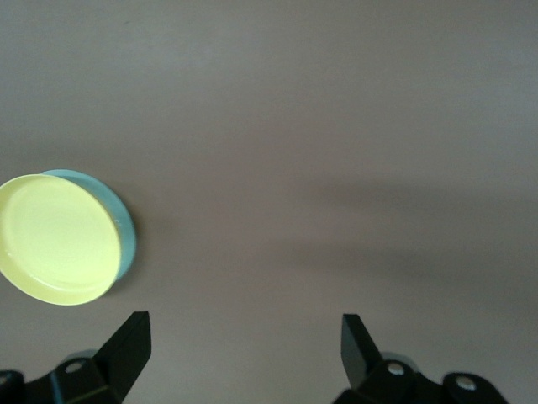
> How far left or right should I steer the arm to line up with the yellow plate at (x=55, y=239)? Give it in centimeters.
left by 28.8 centimeters
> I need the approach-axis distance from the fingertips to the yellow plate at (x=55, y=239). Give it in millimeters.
roughly 288 millimeters
